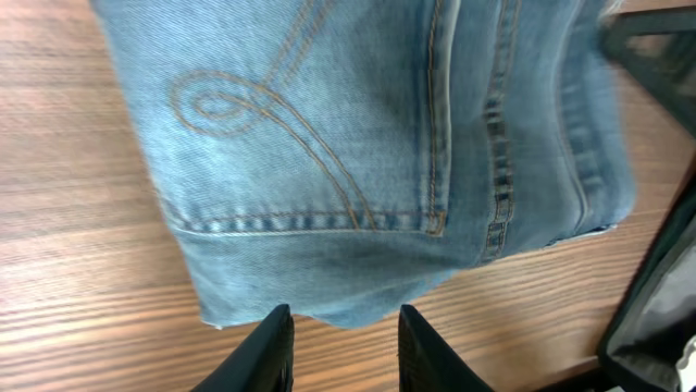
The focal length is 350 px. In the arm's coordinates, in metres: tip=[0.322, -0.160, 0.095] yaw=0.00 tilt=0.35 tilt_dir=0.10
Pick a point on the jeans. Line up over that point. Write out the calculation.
Jeans: pixel (381, 135)
Going straight down, the gripper lands at: (282, 191)
Gap right in the picture ≈ 0.054 m
Gap up in the picture ≈ 0.023 m
Picture right, in the arm's axes = (cos(yaw), sin(yaw)) = (cos(0.00), sin(0.00)) = (1.000, 0.000)
Picture up, in the arm's axes = (-sin(yaw), cos(yaw)) = (0.000, 1.000)
Move = gap right · picture right + gap up · picture up = 0.054 · (1.000, 0.000) + 0.023 · (0.000, 1.000) = (0.054, 0.023) m
New position = tip + move = (0.322, -0.160) + (0.054, 0.023) = (0.376, -0.137) m
Distance to move = √(0.054² + 0.023²) = 0.059 m
Lined up already (within 0.02 m)? 0.059 ≥ 0.02, so no
